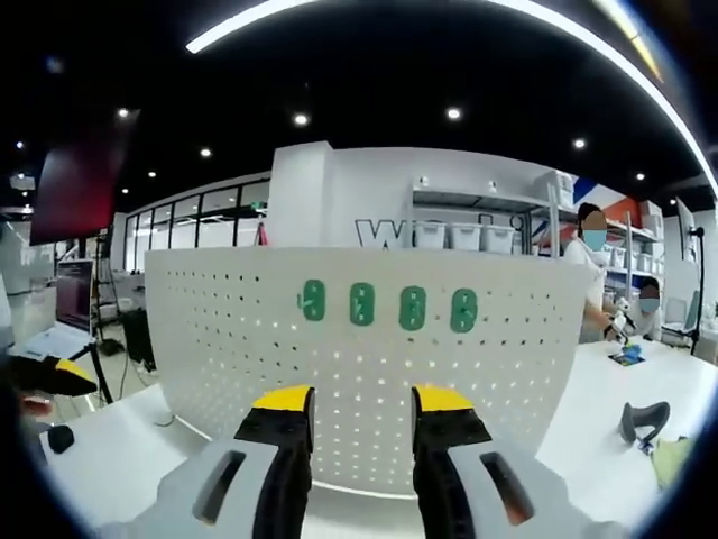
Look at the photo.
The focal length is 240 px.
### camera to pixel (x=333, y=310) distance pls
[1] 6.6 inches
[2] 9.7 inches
2

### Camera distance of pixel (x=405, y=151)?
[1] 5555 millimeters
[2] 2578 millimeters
2

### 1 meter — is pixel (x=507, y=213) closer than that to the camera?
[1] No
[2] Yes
1

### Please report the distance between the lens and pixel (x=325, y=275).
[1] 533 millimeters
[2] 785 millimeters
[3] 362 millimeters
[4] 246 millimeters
4

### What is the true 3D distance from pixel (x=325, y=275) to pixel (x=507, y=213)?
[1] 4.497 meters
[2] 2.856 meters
2

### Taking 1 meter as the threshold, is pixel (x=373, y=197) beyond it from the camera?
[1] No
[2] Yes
2

